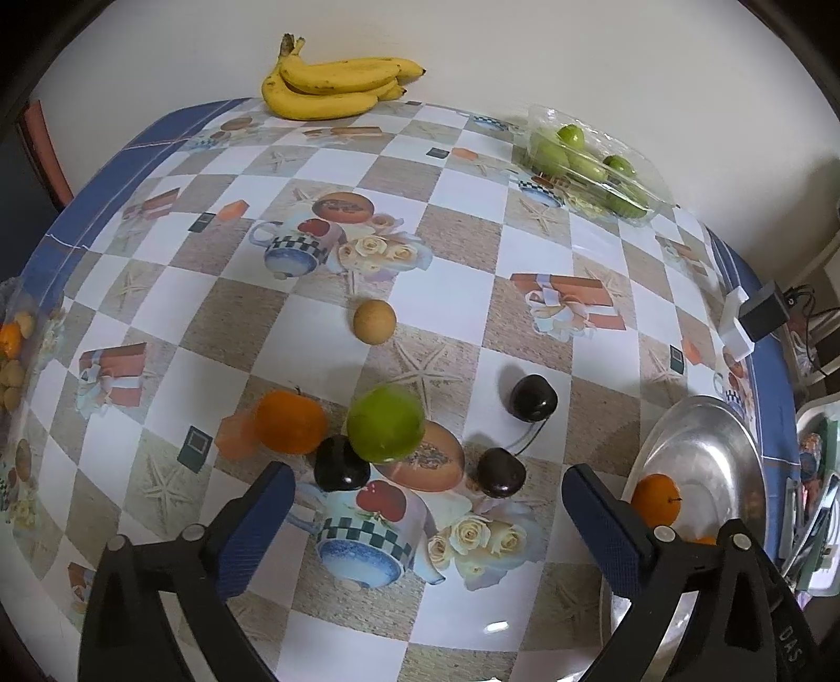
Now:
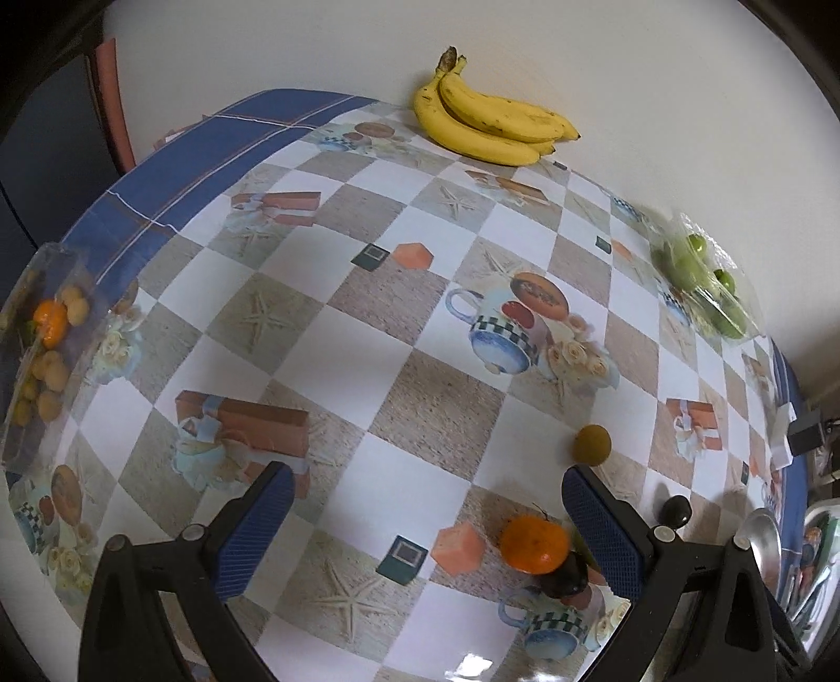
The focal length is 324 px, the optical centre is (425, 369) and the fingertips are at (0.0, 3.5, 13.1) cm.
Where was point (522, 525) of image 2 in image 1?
[268, 402]
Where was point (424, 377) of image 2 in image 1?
[222, 296]
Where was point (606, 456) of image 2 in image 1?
[392, 332]
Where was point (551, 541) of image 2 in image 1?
[291, 415]
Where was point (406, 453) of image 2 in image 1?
[201, 356]
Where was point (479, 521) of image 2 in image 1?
[256, 409]
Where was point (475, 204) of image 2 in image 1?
[298, 155]
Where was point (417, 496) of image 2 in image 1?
[206, 390]
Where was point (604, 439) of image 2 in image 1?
[381, 314]
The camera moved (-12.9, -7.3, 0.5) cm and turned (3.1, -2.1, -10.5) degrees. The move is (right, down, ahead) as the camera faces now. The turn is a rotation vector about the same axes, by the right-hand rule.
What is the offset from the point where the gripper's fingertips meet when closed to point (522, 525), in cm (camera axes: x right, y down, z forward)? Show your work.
Same point in image 1: (268, 402)
Lens distortion: too large to triangulate
Estimated depth ≈ 14.8 cm
Right of the camera ≈ 5.0 cm
Down from the camera ≈ 8.1 cm
Offset = (right, down, depth) − fingertips = (5.0, 8.1, 14.8) − (0.0, 3.5, 13.1) = (5.0, 4.6, 1.7) cm
Between the fingers? no
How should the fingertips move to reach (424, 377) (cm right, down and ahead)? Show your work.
Same point in image 1: (222, 296)
Lens distortion: too large to triangulate
Estimated depth ≈ 20.0 cm
Right of the camera = (x − centre x) × depth / focal length = (424 − 425) × 20.0 / 324 = -0.1 cm
Down from the camera = (y − centre y) × depth / focal length = (377 − 369) × 20.0 / 324 = 0.5 cm
Offset = (right, down, depth) − fingertips = (-0.1, 0.5, 20.0) − (0.0, 3.5, 13.1) = (-0.1, -3.0, 6.9) cm
Between the fingers? no
